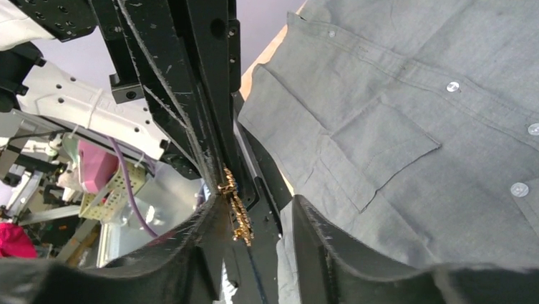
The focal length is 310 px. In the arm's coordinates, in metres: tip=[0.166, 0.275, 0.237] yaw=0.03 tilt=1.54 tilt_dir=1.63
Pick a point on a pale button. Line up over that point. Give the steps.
Pale button: pixel (519, 188)
Spot straight below the gripper: (422, 290)
Gap right in the picture ≈ 0.101 m
Gap up in the picture ≈ 0.060 m
Picture right, in the arm's axes = (cos(yaw), sin(yaw)) = (cos(0.03), sin(0.03)) = (1.000, 0.030)
Picture up, in the arm's axes = (-sin(yaw), cos(yaw)) = (-0.030, 1.000)
Move = gap right × picture right + gap up × picture up = 0.101 × (1.000, 0.030) + 0.060 × (-0.030, 1.000) = (0.099, 0.063) m
Goal = tip + move = (0.166, 0.275) + (0.099, 0.063) = (0.265, 0.338) m
Length of the move = √(0.099² + 0.063²) = 0.117 m
Lined up already (within 0.02 m)? 0.117 ≥ 0.02, so no
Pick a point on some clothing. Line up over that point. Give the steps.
Clothing: pixel (405, 112)
Spot straight below the gripper: (422, 290)
Gap right in the picture ≈ 0.042 m, after correcting for the viewing angle (in raw pixels, the point is left of the landing spot)
Gap up in the picture ≈ 0.188 m
Picture right, in the arm's axes = (cos(yaw), sin(yaw)) = (cos(0.03), sin(0.03)) = (1.000, 0.030)
Picture up, in the arm's axes = (-sin(yaw), cos(yaw)) = (-0.030, 1.000)
Move = gap right × picture right + gap up × picture up = 0.042 × (1.000, 0.030) + 0.188 × (-0.030, 1.000) = (0.036, 0.189) m
Goal = tip + move = (0.166, 0.275) + (0.036, 0.189) = (0.202, 0.464) m
Length of the move = √(0.036² + 0.189²) = 0.192 m
Lined up already (within 0.02 m)? 0.192 ≥ 0.02, so no
